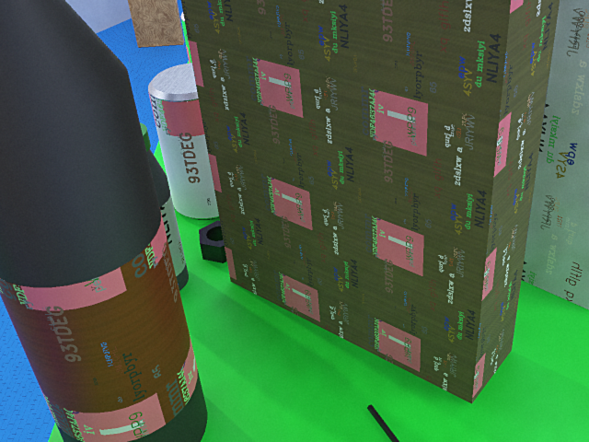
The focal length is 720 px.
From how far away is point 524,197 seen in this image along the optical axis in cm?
39.5

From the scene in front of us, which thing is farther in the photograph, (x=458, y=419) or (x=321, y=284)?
(x=321, y=284)

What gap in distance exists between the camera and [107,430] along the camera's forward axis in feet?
1.276

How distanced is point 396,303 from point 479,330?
56 millimetres

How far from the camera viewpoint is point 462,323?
415 mm

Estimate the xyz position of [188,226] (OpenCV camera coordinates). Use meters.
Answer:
(-0.093, 0.004, 0.626)

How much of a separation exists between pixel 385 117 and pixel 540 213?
0.581ft

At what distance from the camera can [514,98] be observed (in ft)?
1.103

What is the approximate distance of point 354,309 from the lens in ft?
1.557

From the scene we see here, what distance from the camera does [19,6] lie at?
28.0 centimetres

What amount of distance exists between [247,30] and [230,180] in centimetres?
11.7

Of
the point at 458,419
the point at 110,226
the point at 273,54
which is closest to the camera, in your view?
the point at 110,226

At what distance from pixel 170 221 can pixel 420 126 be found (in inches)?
9.02

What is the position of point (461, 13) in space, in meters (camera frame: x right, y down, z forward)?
(0.073, -0.091, 0.315)

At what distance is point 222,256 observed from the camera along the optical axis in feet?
1.888

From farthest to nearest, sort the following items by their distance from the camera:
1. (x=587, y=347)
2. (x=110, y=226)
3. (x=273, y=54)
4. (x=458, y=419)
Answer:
(x=587, y=347) → (x=458, y=419) → (x=273, y=54) → (x=110, y=226)

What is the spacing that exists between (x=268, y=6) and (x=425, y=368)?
9.53 inches

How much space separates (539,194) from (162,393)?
279mm

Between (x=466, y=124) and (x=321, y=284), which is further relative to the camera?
(x=321, y=284)

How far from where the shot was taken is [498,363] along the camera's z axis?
1.521ft

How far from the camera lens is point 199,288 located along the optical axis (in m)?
0.557

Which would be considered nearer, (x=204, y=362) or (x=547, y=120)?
(x=547, y=120)

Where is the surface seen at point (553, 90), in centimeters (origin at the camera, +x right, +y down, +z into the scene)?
(15.9, -8.0, 44.0)
